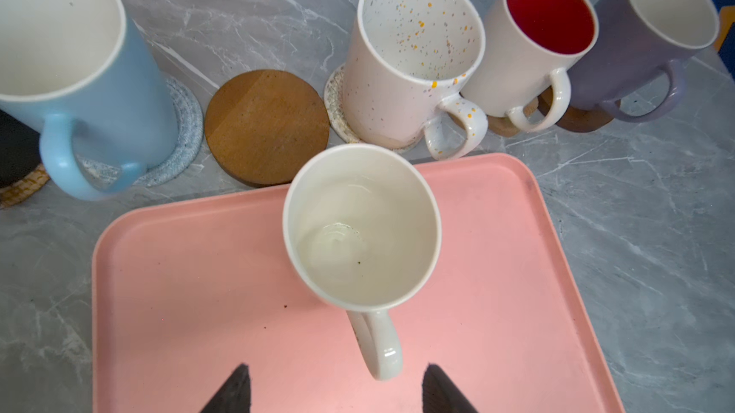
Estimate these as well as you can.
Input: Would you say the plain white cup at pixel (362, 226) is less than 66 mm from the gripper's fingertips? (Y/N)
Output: N
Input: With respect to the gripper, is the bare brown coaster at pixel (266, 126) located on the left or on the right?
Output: left
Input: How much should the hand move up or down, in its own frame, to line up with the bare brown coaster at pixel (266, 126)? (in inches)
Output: 1.7 in up
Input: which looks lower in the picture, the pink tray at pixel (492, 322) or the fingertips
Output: the fingertips
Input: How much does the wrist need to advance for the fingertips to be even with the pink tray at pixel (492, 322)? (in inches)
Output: 4.7 in
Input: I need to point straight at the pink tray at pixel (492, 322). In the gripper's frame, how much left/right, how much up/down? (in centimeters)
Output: 13.4 cm to the right and 9.6 cm down
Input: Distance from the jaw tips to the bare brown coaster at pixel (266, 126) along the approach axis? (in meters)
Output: 0.202 m
